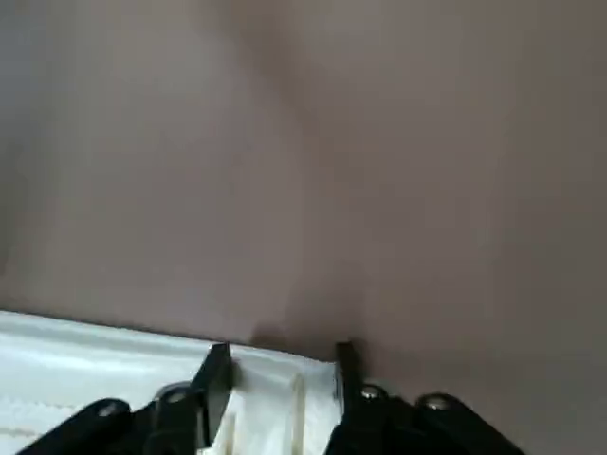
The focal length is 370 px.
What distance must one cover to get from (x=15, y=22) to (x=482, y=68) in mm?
291

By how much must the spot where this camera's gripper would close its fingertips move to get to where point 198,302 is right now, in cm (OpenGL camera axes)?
(-4.2, 2.0, -1.8)

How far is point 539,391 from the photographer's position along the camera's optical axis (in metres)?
0.138

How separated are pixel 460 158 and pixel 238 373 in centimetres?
13.4

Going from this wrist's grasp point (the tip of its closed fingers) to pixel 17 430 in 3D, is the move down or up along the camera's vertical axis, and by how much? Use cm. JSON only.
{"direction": "down", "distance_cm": 3.8}

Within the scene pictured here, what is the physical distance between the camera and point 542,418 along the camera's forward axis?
13.6cm

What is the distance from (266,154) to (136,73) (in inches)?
3.95

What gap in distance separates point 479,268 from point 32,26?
304 millimetres

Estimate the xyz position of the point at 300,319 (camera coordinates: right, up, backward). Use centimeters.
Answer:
(-0.2, -4.0, -16.2)

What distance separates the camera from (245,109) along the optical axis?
19.1cm

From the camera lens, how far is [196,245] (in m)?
0.180

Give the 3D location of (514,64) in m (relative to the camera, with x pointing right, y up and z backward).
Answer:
(0.096, 0.075, -0.166)

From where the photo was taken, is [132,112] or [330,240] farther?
[132,112]

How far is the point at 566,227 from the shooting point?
147 millimetres

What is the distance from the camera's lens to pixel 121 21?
0.732 ft

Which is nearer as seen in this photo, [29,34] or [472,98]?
[472,98]

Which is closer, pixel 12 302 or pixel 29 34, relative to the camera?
pixel 12 302

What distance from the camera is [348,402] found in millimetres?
106

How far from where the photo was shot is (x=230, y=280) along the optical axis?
17.3 centimetres

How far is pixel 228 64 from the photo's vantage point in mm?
200

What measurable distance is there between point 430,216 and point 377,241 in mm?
25

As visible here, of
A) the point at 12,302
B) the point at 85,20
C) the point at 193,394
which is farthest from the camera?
the point at 85,20

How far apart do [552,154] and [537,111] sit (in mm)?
21

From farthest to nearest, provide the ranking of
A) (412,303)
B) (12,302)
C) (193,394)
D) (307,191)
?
(12,302), (307,191), (412,303), (193,394)

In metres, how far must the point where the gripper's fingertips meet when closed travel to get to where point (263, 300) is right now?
0.027

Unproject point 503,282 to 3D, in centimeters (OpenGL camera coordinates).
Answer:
(8.0, -2.2, -14.8)

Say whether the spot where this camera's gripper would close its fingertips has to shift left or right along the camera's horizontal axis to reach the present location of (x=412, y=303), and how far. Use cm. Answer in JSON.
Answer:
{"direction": "right", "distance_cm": 5.3}
